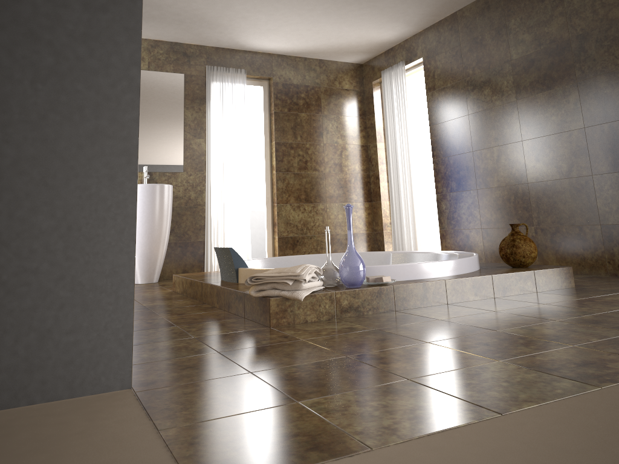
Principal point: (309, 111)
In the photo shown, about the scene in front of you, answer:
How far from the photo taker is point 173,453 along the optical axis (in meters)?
1.01

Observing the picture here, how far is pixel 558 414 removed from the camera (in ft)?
3.69

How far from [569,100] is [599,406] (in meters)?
3.28

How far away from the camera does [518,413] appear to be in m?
1.14

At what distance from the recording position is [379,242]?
622 cm

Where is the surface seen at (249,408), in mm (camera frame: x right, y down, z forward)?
(-143, 710, 1252)

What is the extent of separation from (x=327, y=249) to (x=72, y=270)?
1503 mm

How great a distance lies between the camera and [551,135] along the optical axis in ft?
13.7

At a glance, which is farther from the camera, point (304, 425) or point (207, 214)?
point (207, 214)

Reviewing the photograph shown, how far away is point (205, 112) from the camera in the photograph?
5727 millimetres

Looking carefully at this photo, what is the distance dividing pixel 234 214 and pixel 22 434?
175 inches

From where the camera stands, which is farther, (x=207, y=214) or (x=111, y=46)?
(x=207, y=214)

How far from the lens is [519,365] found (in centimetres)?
151

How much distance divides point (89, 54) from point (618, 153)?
3550 mm

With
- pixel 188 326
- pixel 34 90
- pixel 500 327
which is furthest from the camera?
pixel 188 326

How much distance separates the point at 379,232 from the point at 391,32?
236cm

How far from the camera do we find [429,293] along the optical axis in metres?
2.71

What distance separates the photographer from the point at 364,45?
612cm

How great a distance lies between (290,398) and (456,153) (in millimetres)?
4121

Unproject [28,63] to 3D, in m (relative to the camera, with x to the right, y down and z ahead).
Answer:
(-0.83, -0.14, 1.53)

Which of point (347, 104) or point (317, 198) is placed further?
point (347, 104)

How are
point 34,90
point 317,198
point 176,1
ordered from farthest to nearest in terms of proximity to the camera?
point 317,198 > point 176,1 > point 34,90

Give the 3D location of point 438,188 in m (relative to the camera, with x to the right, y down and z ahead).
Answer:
(1.32, 0.79, 5.35)
